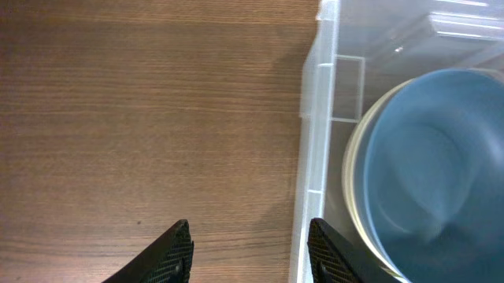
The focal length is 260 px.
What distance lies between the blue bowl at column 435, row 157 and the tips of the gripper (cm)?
27.0 cm

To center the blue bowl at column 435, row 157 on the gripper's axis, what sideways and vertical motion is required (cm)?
right by 19.9 cm, down by 6.4 cm

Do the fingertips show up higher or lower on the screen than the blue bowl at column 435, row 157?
lower

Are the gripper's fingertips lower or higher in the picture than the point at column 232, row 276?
higher

